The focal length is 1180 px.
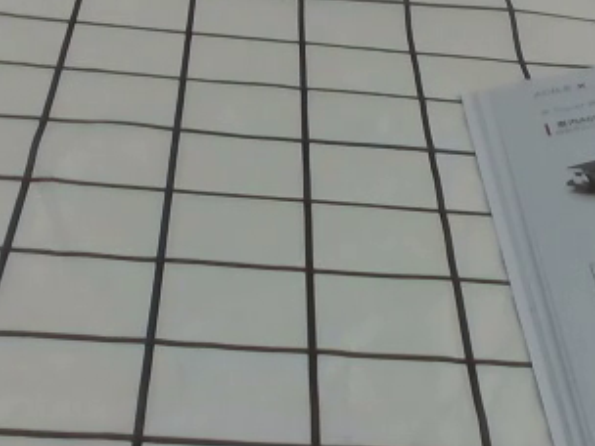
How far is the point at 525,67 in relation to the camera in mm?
534

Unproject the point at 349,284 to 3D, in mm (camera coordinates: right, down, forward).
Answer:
(17, 21, 398)

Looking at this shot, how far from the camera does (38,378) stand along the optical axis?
35.0 centimetres

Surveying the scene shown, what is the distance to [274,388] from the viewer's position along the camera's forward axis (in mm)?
354

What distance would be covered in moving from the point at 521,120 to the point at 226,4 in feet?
0.500

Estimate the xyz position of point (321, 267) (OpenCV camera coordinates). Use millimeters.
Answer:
(8, 15, 405)

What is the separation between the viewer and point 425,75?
51.9 centimetres

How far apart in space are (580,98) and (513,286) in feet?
0.449

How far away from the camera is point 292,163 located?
455mm

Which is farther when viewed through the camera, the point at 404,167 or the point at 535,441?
the point at 404,167

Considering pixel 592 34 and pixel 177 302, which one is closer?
pixel 177 302

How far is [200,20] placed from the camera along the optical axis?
542mm

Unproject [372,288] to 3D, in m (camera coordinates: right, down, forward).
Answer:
(0.025, 0.022, 0.397)

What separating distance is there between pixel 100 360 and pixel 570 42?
30.1 centimetres

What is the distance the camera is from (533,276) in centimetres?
40.7

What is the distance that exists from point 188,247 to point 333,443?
10.1 centimetres

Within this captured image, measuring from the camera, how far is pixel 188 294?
0.386 metres

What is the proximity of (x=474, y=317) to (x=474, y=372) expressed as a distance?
27 mm

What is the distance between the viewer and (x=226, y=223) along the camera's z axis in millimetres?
420

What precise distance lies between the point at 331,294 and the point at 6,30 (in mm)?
213

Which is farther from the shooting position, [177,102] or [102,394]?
[177,102]
